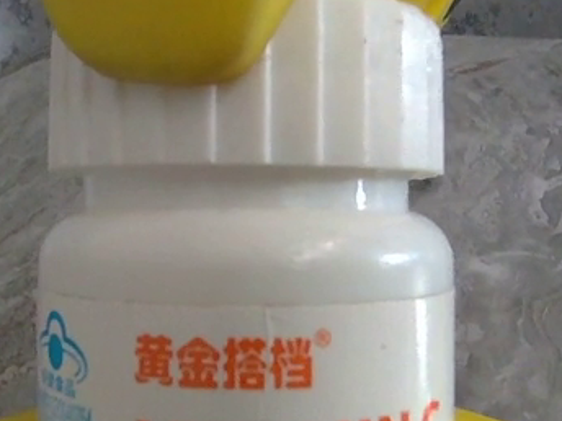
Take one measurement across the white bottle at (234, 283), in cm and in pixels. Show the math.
True size ≈ 4.0 cm
Endpoints: (40, 283), (451, 283)
Size in the image = 451 - 40 = 411 px
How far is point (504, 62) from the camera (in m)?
0.502
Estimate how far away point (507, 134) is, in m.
0.425
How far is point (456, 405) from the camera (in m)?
0.274
